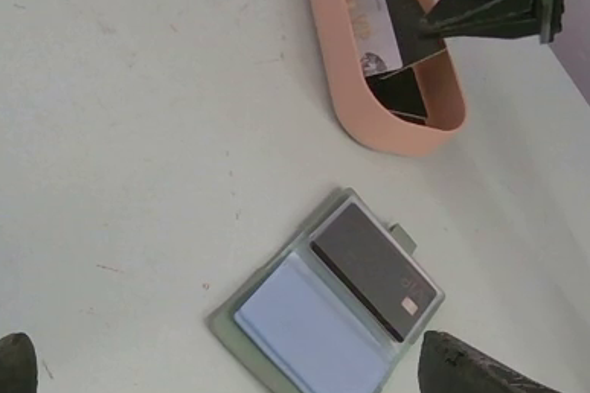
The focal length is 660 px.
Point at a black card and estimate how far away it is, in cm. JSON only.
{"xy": [352, 247], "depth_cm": 43.2}
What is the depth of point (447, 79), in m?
0.525
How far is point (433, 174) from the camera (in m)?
0.521
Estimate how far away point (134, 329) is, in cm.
35.5
